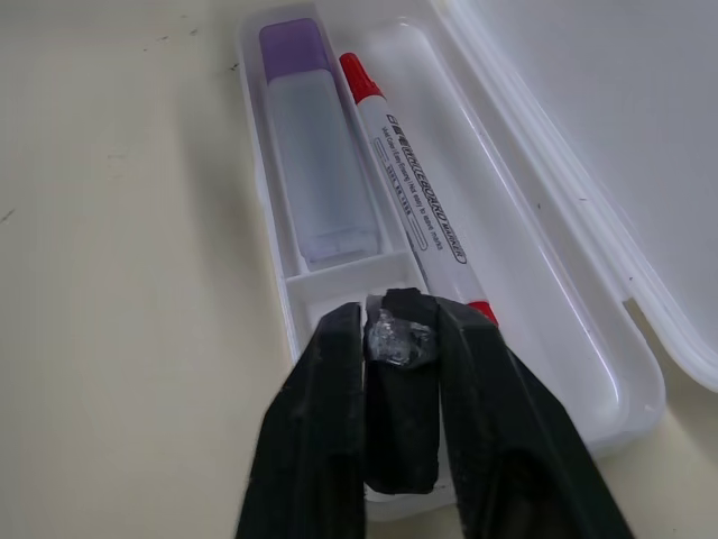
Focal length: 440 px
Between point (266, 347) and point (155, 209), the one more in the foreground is point (266, 347).
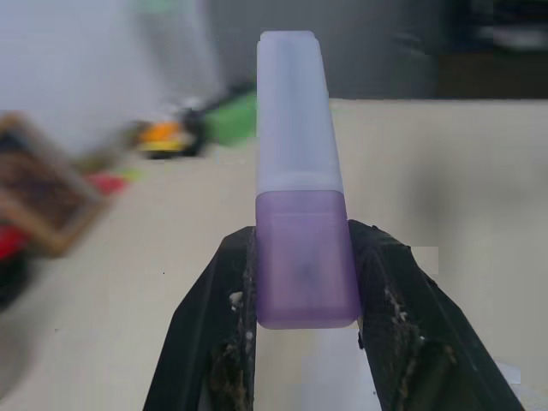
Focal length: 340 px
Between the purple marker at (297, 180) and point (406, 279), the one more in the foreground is point (406, 279).
